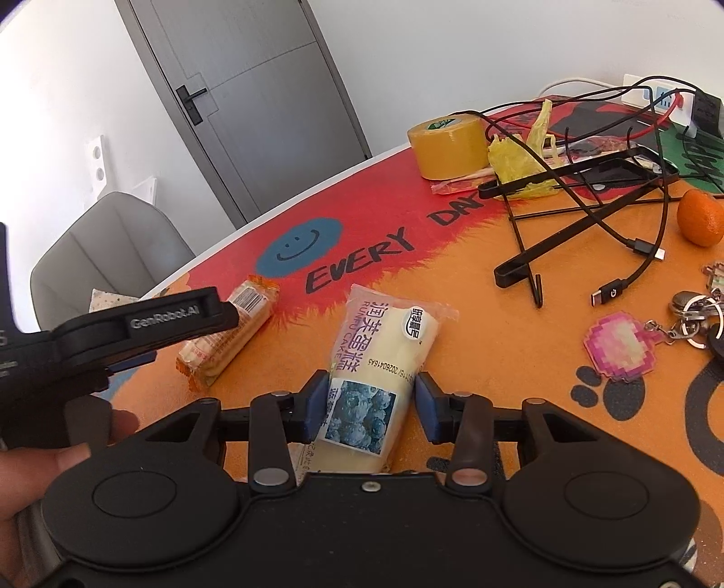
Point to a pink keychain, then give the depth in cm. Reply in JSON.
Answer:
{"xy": [620, 346], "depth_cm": 13.5}

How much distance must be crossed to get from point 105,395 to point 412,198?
1.244ft

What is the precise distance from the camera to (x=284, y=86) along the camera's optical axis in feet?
4.692

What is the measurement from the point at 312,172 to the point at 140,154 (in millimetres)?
951

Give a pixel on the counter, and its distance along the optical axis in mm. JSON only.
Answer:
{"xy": [497, 343], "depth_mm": 169}

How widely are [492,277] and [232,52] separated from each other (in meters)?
1.741

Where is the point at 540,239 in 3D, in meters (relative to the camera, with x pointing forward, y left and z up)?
(0.211, -0.117, 0.041)

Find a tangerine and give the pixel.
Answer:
(700, 217)

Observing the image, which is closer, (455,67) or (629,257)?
(629,257)

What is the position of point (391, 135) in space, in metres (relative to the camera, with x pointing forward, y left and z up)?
(1.404, -0.093, 0.740)

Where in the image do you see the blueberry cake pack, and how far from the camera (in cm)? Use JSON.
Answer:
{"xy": [378, 362], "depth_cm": 12.9}

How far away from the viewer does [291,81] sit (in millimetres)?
1427

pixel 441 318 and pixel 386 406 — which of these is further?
pixel 441 318

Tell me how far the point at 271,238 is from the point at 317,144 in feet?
5.007

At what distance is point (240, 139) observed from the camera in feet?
4.900

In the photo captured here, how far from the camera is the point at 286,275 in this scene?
290 millimetres

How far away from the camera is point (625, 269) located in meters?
0.165

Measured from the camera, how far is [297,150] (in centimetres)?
164.8

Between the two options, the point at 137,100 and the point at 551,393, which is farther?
the point at 137,100

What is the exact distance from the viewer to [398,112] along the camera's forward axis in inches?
47.61

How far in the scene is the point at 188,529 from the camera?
0.038 metres
